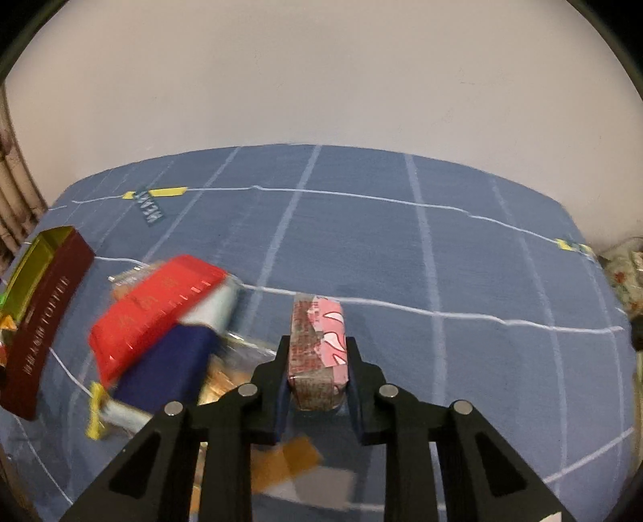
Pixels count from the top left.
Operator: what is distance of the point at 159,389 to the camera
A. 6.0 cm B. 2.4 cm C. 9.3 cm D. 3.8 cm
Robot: C. 9.3 cm
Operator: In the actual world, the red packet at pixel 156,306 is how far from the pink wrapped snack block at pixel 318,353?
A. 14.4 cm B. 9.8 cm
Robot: B. 9.8 cm
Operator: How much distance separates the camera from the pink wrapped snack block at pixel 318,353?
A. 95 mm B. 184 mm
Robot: A. 95 mm
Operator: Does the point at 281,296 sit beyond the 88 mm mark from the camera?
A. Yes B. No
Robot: A. Yes
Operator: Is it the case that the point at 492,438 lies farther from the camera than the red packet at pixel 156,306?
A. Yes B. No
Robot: B. No
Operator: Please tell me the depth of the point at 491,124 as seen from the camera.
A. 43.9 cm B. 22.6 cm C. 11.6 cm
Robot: B. 22.6 cm
